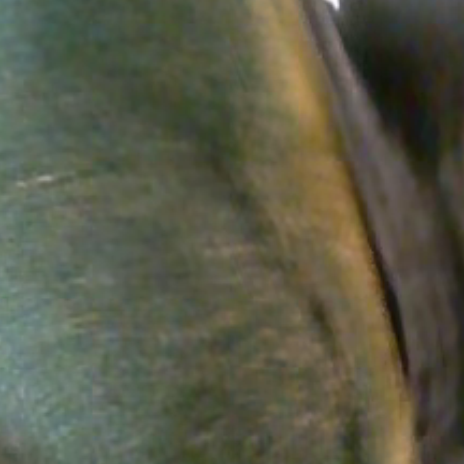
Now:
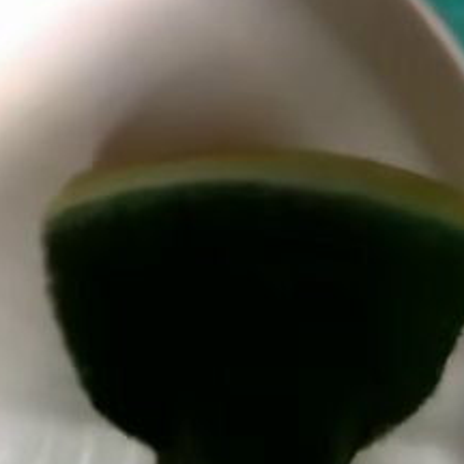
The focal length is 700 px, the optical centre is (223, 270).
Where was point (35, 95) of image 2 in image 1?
out of view
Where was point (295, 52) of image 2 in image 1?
out of view
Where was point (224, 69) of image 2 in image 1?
out of view
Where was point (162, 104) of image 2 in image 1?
out of view
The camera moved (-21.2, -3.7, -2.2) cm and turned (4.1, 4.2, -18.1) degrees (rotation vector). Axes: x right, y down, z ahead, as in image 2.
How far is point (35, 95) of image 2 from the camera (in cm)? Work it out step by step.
Match in image 1: out of view, so can't triangulate
Depth by eye ≈ 10.7 cm
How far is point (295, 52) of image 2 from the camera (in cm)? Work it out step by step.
Match in image 1: out of view, so can't triangulate
Depth by eye ≈ 10.4 cm
